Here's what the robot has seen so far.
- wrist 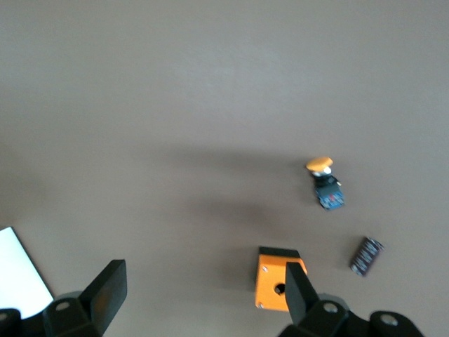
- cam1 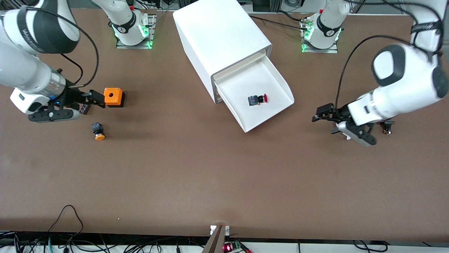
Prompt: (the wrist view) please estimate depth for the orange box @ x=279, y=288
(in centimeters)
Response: around 43.5 cm

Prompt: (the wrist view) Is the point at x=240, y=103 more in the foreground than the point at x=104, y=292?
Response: nope

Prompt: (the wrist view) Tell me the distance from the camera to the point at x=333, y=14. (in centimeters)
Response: around 40.0 cm

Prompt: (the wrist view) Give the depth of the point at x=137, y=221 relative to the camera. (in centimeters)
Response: around 48.7 cm

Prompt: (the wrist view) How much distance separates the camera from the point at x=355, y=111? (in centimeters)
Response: around 42.6 cm

